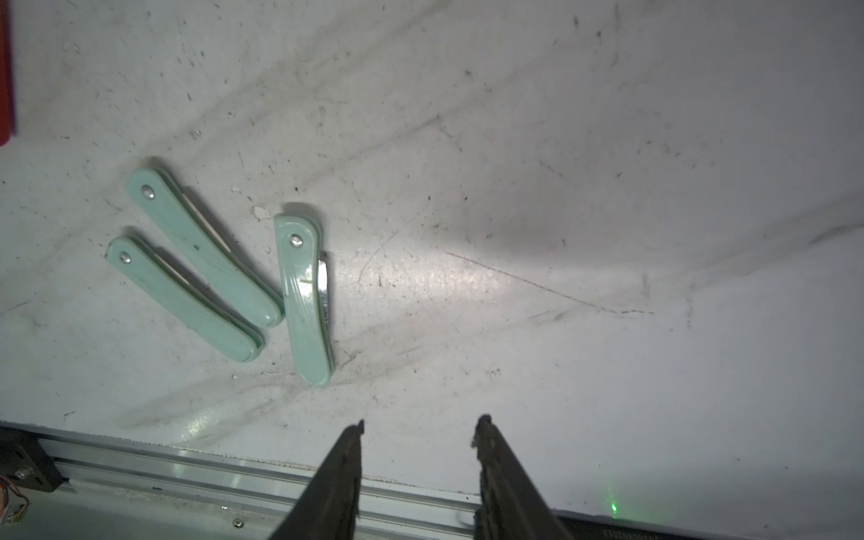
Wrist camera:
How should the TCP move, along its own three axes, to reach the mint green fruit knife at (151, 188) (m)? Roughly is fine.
left by 0.13m, up by 0.06m and forward by 0.09m
